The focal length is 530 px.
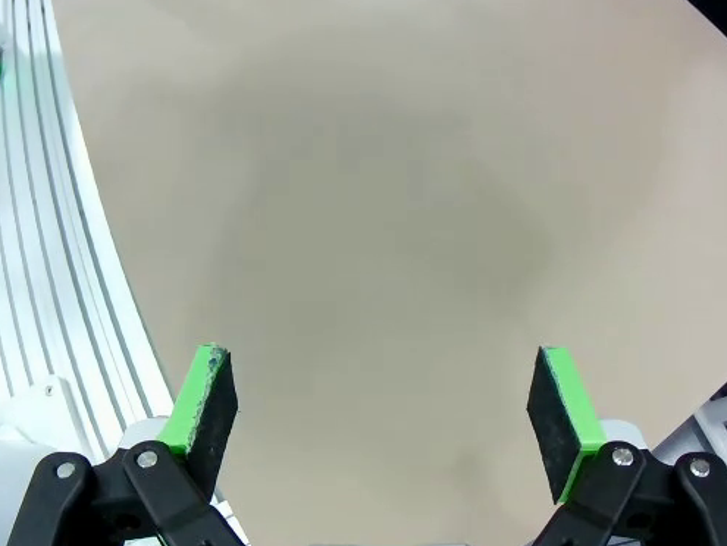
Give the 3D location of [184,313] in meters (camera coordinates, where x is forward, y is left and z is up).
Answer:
(0.343, 0.120, -0.027)

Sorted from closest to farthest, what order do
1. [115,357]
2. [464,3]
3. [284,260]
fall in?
[284,260], [464,3], [115,357]

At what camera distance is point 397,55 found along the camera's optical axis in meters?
0.414

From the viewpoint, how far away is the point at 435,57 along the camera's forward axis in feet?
1.348

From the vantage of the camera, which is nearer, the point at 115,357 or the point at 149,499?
the point at 149,499

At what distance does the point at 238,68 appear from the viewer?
1.371ft

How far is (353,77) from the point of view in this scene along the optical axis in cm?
40.7

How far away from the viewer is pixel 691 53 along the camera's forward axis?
1.342 ft

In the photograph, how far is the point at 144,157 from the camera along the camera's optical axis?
1.281 feet

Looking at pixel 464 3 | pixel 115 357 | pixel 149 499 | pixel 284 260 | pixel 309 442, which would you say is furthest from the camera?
pixel 115 357

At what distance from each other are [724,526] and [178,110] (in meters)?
0.436

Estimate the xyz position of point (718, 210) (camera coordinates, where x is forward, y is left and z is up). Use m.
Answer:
(0.351, -0.280, 0.048)

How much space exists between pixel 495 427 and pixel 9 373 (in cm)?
49.5

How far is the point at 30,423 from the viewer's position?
448mm

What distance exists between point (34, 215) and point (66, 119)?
14.0 cm

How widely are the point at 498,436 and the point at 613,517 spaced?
0.238m

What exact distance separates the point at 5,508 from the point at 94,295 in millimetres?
250

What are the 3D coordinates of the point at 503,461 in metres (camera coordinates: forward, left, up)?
(0.300, -0.084, -0.114)

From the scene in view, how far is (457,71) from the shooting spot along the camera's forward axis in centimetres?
40.5

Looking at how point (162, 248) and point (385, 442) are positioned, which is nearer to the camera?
point (385, 442)

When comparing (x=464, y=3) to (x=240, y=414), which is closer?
(x=240, y=414)

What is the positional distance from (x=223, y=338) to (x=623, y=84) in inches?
14.88

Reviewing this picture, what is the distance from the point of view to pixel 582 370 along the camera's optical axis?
0.317m
